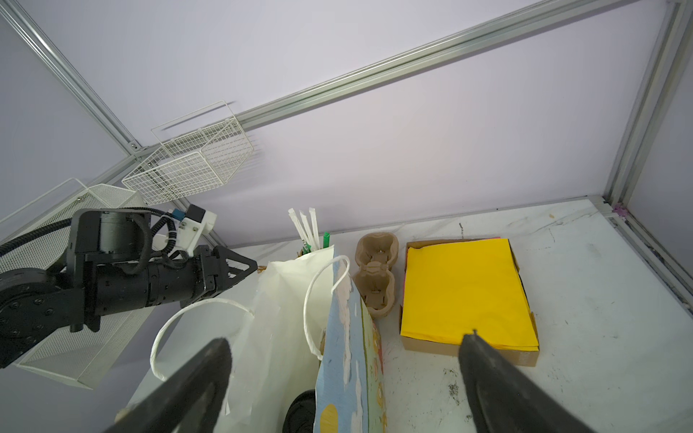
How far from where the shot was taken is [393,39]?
1.491ft

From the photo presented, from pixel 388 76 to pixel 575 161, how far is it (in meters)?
0.456

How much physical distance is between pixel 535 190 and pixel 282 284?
2.057 feet

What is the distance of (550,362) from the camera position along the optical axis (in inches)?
15.04

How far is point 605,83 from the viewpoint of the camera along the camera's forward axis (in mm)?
444

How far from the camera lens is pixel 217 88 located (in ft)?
1.869

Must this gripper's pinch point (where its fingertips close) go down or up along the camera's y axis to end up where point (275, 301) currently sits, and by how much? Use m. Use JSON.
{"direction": "down", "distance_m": 0.076}

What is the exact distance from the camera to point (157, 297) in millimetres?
316

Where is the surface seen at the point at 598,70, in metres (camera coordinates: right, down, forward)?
(0.458, -0.233, 0.434)

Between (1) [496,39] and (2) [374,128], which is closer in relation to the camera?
(1) [496,39]

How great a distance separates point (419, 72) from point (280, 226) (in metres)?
0.599

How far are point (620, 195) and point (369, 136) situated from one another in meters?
0.575

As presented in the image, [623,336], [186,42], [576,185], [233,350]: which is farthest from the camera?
[576,185]

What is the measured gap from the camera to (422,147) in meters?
0.577

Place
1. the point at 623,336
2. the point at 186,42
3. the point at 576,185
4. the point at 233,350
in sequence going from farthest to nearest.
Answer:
the point at 576,185
the point at 186,42
the point at 623,336
the point at 233,350

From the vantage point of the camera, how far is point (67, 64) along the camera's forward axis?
585 mm

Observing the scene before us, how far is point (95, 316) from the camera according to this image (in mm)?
274

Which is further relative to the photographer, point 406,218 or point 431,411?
point 406,218

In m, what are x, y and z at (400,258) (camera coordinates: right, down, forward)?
(0.149, 0.117, 0.620)

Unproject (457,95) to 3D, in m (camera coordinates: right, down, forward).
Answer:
(0.235, -0.218, 0.497)

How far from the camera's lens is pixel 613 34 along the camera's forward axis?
0.402 m

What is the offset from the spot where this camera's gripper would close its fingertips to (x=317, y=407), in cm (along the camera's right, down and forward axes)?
(-2.0, 10.9, 11.6)

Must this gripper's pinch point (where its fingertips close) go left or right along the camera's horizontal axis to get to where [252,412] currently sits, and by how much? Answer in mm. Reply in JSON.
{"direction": "left", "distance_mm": 103}

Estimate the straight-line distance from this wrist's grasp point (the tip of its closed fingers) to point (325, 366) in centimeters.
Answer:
16.8

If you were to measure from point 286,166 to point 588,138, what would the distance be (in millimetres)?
691

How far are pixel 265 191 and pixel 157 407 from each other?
722 millimetres
